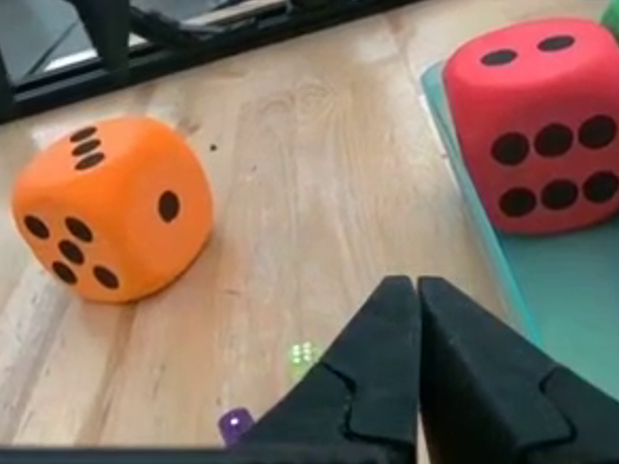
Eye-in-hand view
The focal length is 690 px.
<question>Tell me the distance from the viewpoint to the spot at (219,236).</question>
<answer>Roughly 424 mm.</answer>
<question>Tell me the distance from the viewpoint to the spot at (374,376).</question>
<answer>Roughly 73 mm.</answer>
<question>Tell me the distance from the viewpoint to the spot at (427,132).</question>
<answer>Roughly 448 mm.</answer>
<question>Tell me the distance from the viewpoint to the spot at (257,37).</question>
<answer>Roughly 658 mm.</answer>
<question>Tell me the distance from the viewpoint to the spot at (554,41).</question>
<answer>Roughly 309 mm.</answer>
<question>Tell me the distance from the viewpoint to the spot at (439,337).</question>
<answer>Roughly 86 mm.</answer>
